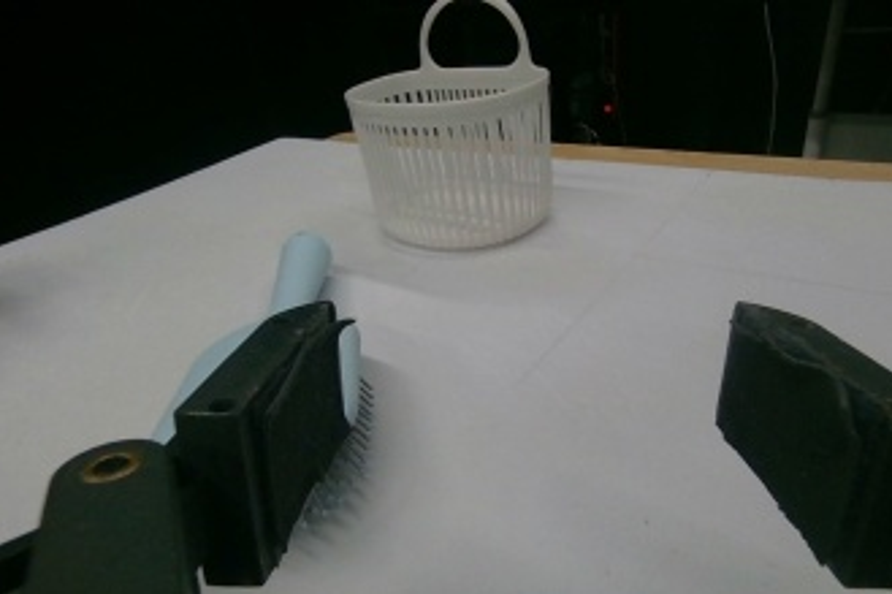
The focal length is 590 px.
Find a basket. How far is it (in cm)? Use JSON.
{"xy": [451, 123], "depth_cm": 32.4}
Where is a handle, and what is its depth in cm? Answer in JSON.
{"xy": [521, 61], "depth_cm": 37.0}
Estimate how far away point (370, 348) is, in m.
0.296
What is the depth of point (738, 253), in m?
0.327
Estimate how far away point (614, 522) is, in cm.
19.3
